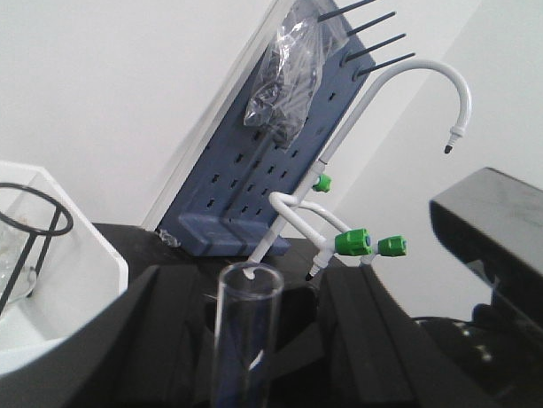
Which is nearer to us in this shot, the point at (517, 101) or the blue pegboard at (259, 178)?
blue pegboard at (259, 178)
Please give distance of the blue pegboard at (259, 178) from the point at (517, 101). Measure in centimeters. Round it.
77
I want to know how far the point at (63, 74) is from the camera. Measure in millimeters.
536
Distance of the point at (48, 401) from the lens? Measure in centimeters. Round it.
6
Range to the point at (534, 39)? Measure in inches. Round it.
47
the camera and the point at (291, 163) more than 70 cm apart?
Yes
